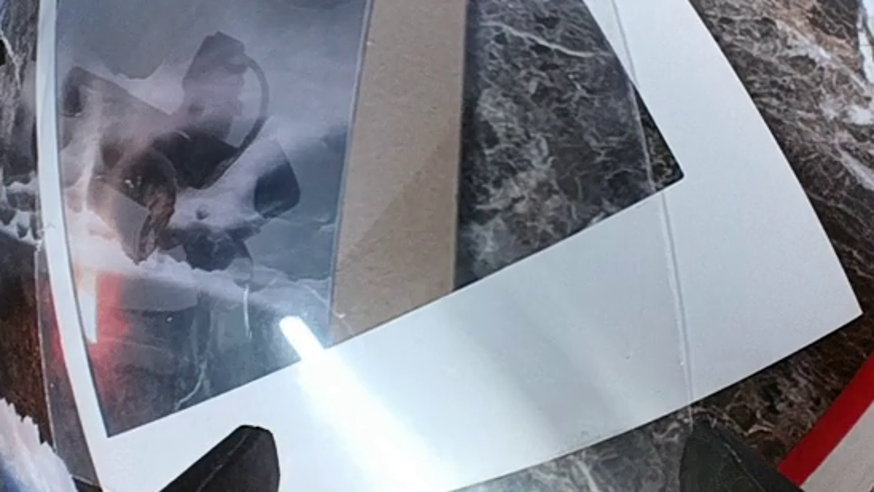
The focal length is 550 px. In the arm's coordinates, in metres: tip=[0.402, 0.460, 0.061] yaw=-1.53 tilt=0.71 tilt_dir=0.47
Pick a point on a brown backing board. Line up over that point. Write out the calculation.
Brown backing board: pixel (405, 88)
Where the gripper would land: (531, 415)
Offset right in the image ≈ -0.037 m
Offset up in the image ≈ 0.092 m
Image right, in the arm's axes = (cos(yaw), sin(yaw)) = (cos(-1.53), sin(-1.53)) = (0.041, -0.999)
Image up, in the arm's axes = (-sin(yaw), cos(yaw)) = (0.999, 0.041)
Move = offset right × image right + offset up × image up = -0.037 × (0.041, -0.999) + 0.092 × (0.999, 0.041) = (0.090, 0.041) m
Goal = tip + move = (0.402, 0.460) + (0.090, 0.041) = (0.492, 0.501) m
Length of the move = √(0.090² + 0.041²) = 0.099 m
Lined up to begin with (within 0.02 m)? 0.099 ≥ 0.02, so no
